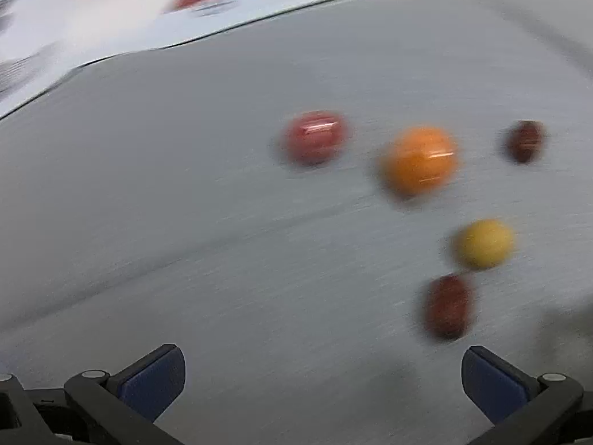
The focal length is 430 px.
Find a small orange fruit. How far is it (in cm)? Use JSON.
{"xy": [423, 154], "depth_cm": 21.4}
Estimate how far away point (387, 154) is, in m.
0.246
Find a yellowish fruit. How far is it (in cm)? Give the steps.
Location: (487, 242)
Opposite edges: (485, 219), (485, 269)
Apparent span = 269 − 219 = 50 px
True span ≈ 2.5 cm
Depth = focal length × true span ÷ apparent span = 430 × 2.5 ÷ 50 = 21.5 cm
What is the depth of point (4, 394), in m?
0.073
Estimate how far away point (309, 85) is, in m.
0.276
